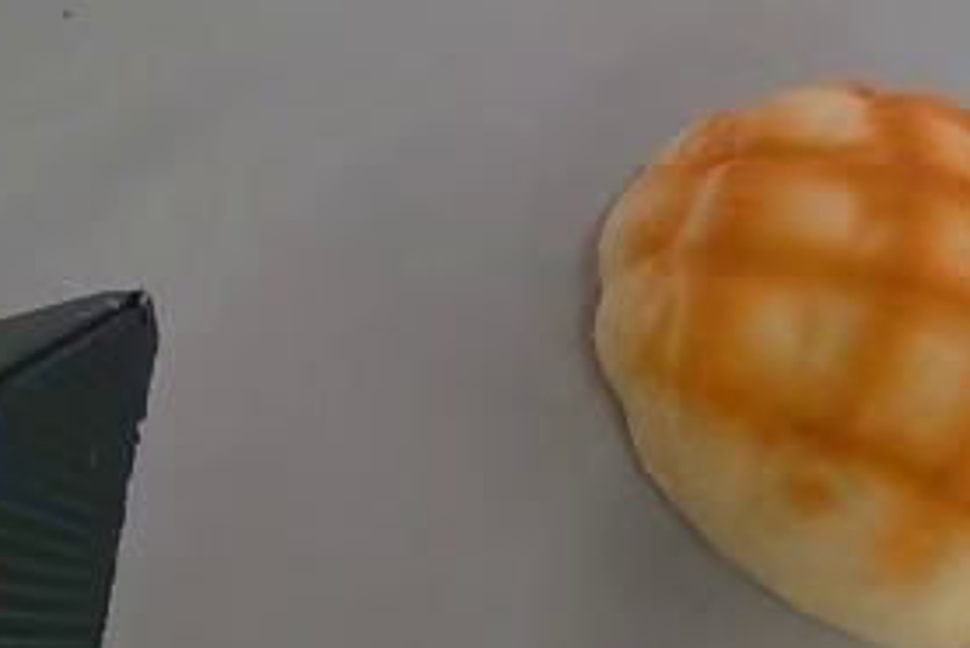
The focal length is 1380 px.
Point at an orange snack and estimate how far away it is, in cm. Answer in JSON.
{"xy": [842, 271], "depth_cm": 19.4}
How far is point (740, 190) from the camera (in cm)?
20.5
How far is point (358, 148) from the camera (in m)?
0.223
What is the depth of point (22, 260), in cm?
19.2
